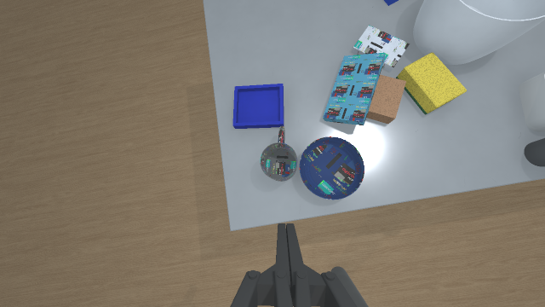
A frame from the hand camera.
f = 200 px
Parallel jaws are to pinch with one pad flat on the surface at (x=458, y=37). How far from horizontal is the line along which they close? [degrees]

3

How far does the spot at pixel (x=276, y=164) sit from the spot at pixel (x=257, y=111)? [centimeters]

13.2

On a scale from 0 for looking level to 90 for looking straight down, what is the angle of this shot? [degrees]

77

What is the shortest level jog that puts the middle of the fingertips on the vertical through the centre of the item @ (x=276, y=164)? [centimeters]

9.3

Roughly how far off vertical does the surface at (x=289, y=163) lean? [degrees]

90

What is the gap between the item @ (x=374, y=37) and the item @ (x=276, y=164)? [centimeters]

25.0

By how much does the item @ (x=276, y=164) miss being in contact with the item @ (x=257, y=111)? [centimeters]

1.6

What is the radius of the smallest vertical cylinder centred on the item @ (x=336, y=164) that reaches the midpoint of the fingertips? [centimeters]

11.1

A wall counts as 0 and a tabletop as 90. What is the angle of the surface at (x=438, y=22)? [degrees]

3

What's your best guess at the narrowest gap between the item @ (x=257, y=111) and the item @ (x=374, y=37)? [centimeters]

18.0

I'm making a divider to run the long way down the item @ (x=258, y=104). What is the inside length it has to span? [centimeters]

9.9

